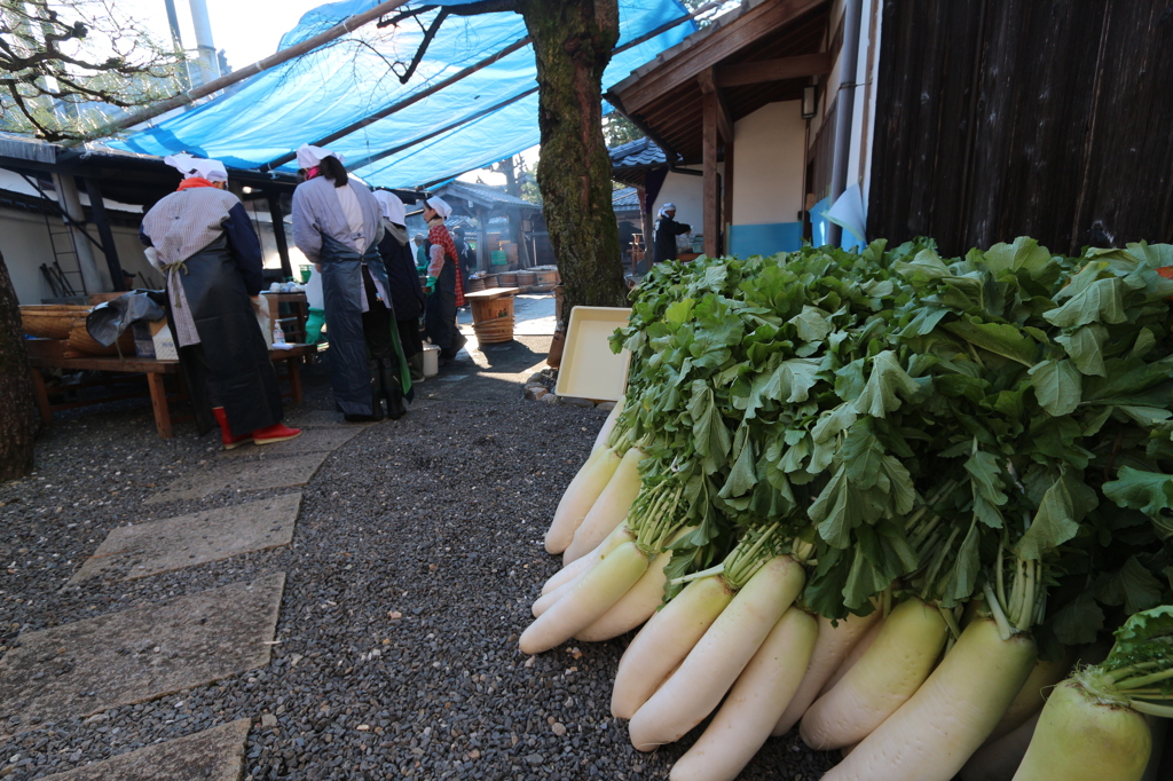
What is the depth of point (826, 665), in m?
1.540
